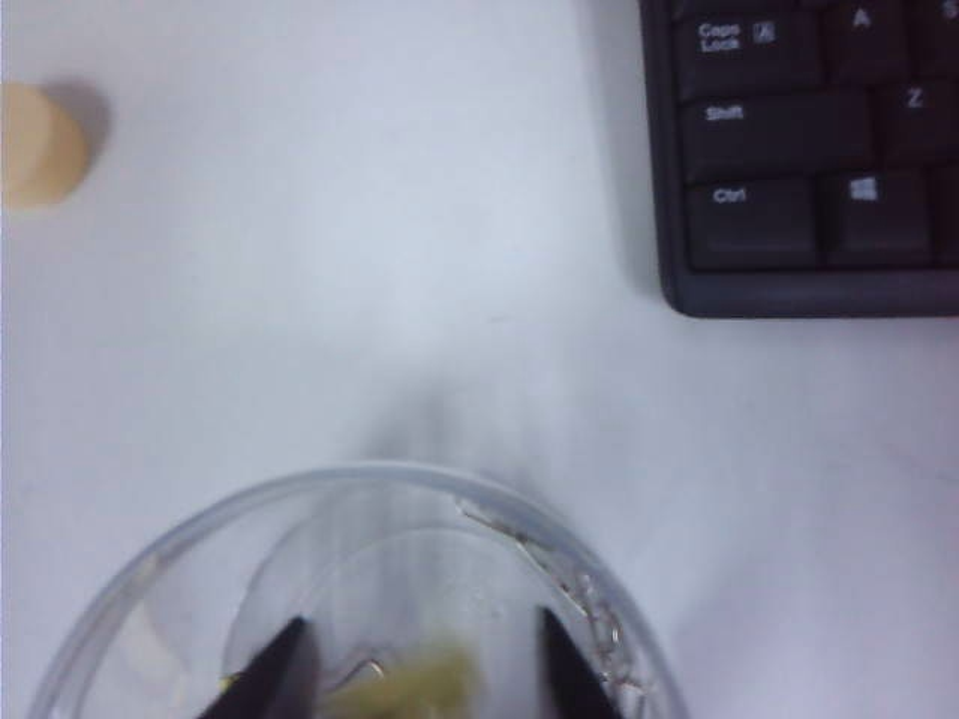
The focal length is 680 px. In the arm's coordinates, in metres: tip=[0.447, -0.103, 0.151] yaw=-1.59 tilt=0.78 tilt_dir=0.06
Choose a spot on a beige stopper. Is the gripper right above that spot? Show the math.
Beige stopper: pixel (38, 141)
Where the gripper would land: (472, 601)
Error right in the picture: about -0.120 m
Error up in the picture: about 0.117 m
Picture right, in the arm's axes = (cos(yaw), sin(yaw)) = (cos(-1.59), sin(-1.59)) = (-0.019, -1.000)
Picture up, in the arm's axes = (-sin(yaw), cos(yaw)) = (1.000, -0.019)
Move = error right * picture right + error up * picture up = -0.120 * (-0.019, -1.000) + 0.117 * (1.000, -0.019) = (0.119, 0.118) m
New position = tip + move = (0.447, -0.103) + (0.119, 0.118) = (0.566, 0.015) m
Length of the move = sqrt(0.119^2 + 0.118^2) = 0.168 m
Lined up (within 0.02 m)? 0.168 >= 0.02, so no
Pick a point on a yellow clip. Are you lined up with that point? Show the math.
Yellow clip: pixel (430, 682)
Where the gripper would land: (472, 601)
Error right in the picture: about -0.009 m
Error up in the picture: about -0.016 m
Picture right, in the arm's axes = (cos(yaw), sin(yaw)) = (cos(-1.59), sin(-1.59)) = (-0.019, -1.000)
Picture up, in the arm's axes = (-sin(yaw), cos(yaw)) = (1.000, -0.019)
Move = error right * picture right + error up * picture up = -0.009 * (-0.019, -1.000) + (-0.016) * (1.000, -0.019) = (-0.016, 0.009) m
New position = tip + move = (0.447, -0.103) + (-0.016, 0.009) = (0.431, -0.094) m
Length of the move = sqrt((-0.016)^2 + 0.009^2) = 0.018 m
Lined up (within 0.02 m)? 0.018 < 0.02, so yes
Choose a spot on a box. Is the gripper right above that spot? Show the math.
Box: pixel (134, 577)
Where the gripper would land: (472, 601)
Error right in the picture: about -0.082 m
Error up in the picture: about 0.004 m
Picture right, in the arm's axes = (cos(yaw), sin(yaw)) = (cos(-1.59), sin(-1.59)) = (-0.019, -1.000)
Picture up, in the arm's axes = (-sin(yaw), cos(yaw)) = (1.000, -0.019)
Move = error right * picture right + error up * picture up = -0.082 * (-0.019, -1.000) + 0.004 * (1.000, -0.019) = (0.006, 0.082) m
New position = tip + move = (0.447, -0.103) + (0.006, 0.082) = (0.453, -0.021) m
Length of the move = sqrt(0.006^2 + 0.082^2) = 0.082 m
Lined up (within 0.02 m)? 0.082 >= 0.02, so no
